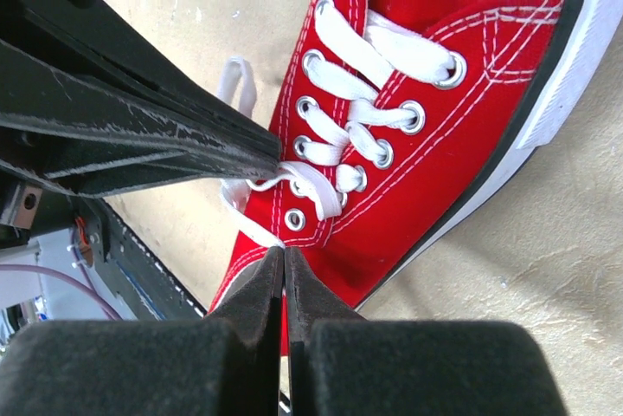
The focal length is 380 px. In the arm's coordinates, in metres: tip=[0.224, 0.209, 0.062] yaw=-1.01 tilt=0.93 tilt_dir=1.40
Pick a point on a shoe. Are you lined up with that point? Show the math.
Shoe: at (433, 87)
Going straight down, the gripper lands at: (362, 219)
Gap right in the picture ≈ 0.049 m
Gap up in the picture ≈ 0.063 m
Picture right, in the arm's axes = (cos(yaw), sin(yaw)) = (cos(-1.01), sin(-1.01)) = (0.532, -0.847)
Picture up, in the arm's axes = (-sin(yaw), cos(yaw)) = (0.847, 0.532)
Move = gap right * picture right + gap up * picture up = 0.049 * (0.532, -0.847) + 0.063 * (0.847, 0.532) = (0.079, -0.008) m
Goal = tip + move = (0.224, 0.209) + (0.079, -0.008) = (0.303, 0.201) m
Length of the move = sqrt(0.079^2 + (-0.008)^2) = 0.079 m
Lined up (within 0.02 m)? 0.079 >= 0.02, so no
